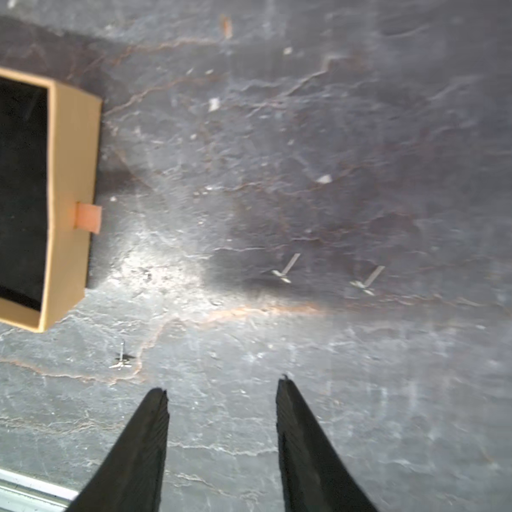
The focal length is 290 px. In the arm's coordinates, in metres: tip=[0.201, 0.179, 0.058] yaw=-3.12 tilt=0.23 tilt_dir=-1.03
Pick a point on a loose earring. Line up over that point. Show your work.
Loose earring: at (122, 358)
Going straight down, the gripper lands at: (231, 328)
Offset right in the picture: about -0.058 m
Offset up in the picture: about -0.021 m
Picture right, in the arm's axes = (cos(yaw), sin(yaw)) = (cos(-3.12), sin(-3.12)) = (-1.000, -0.022)
Picture up, in the arm's axes = (-sin(yaw), cos(yaw)) = (0.022, -1.000)
Move = offset right * picture right + offset up * picture up = -0.058 * (-1.000, -0.022) + (-0.021) * (0.022, -1.000) = (0.058, 0.022) m
Goal = tip + move = (0.201, 0.179) + (0.058, 0.022) = (0.259, 0.201) m
Length of the move = sqrt(0.058^2 + 0.022^2) = 0.062 m
Lined up before the move (within 0.02 m)? 0.062 >= 0.02, so no
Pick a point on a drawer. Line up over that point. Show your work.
Drawer: at (74, 146)
Going straight down, the gripper lands at: (231, 328)
Offset right in the picture: about -0.057 m
Offset up in the picture: about 0.080 m
Picture right, in the arm's axes = (cos(yaw), sin(yaw)) = (cos(-3.12), sin(-3.12)) = (-1.000, -0.022)
Picture up, in the arm's axes = (-sin(yaw), cos(yaw)) = (0.022, -1.000)
Move = offset right * picture right + offset up * picture up = -0.057 * (-1.000, -0.022) + 0.080 * (0.022, -1.000) = (0.059, -0.079) m
Goal = tip + move = (0.201, 0.179) + (0.059, -0.079) = (0.260, 0.100) m
Length of the move = sqrt(0.059^2 + (-0.079)^2) = 0.099 m
Lined up before the move (within 0.02 m)? 0.099 >= 0.02, so no
